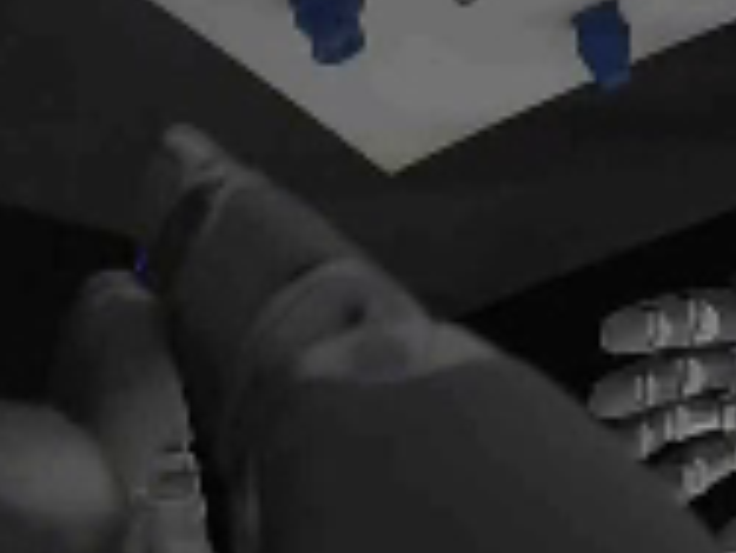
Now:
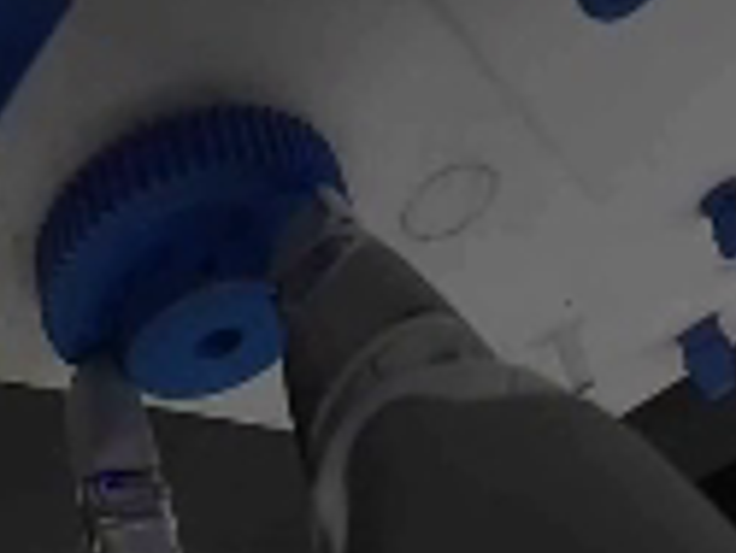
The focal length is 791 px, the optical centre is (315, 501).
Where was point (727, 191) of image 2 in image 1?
out of view
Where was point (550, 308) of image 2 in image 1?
out of view
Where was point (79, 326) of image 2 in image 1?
out of view
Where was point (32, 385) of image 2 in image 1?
out of view
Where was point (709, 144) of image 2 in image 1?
out of view
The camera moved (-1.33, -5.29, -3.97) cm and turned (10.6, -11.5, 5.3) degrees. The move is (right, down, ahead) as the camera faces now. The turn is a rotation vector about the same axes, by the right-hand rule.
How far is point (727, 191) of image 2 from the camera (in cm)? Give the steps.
Match in image 1: out of view, so can't triangulate
Estimated depth: about 20.3 cm
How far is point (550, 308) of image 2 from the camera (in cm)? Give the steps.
Match in image 1: out of view, so can't triangulate
Estimated depth: about 23.9 cm
